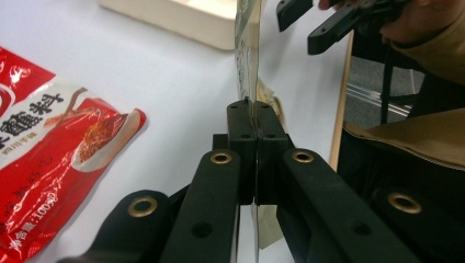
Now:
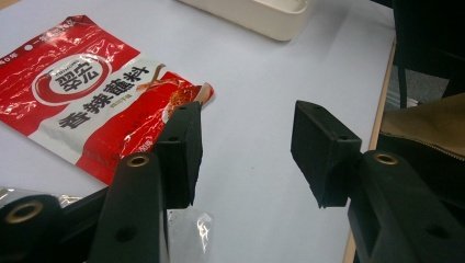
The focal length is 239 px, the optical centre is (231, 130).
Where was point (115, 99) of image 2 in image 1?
[12, 141]
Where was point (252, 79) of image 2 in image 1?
[194, 98]
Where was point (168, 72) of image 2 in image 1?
[87, 99]
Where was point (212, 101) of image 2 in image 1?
[144, 130]
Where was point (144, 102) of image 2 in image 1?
[50, 143]
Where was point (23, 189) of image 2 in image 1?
out of view
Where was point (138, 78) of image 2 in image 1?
[49, 109]
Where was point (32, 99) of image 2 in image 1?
out of view
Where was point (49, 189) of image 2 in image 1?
out of view
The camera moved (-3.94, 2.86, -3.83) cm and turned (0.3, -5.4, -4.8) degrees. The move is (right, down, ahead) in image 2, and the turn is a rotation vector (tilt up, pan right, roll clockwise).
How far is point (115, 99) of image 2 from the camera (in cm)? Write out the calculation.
Match in image 1: (12, 141)
Lens distortion: small
With the camera's turn undone = (12, 141) rotated by (-0.3, 5.4, 4.8) degrees = (50, 125)
Parallax in x = 50 - 115 = -65 px
Pixels from centre = 50 - 231 = -181 px
Depth = (focal length × move right - pixels from centre × move ahead) / parallax = (239 × (-3.94) - (-181) × (-3.83)) / (-65) = (-941.66 - 693.23) / (-65) = -1634.89 / (-65) = 25.2 cm
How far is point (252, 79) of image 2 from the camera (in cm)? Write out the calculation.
Match in image 1: (194, 98)
Lens distortion: small
With the camera's turn undone = (194, 98) rotated by (-0.3, 5.4, 4.8) degrees = (220, 98)
Parallax in x = 220 - 252 = -32 px
Pixels from centre = 220 - 231 = -11 px
Depth = (focal length × move right - pixels from centre × move ahead) / parallax = (239 × (-3.94) - (-11) × (-3.83)) / (-32) = (-941.66 - 42.13) / (-32) = -983.79 / (-32) = 30.7 cm
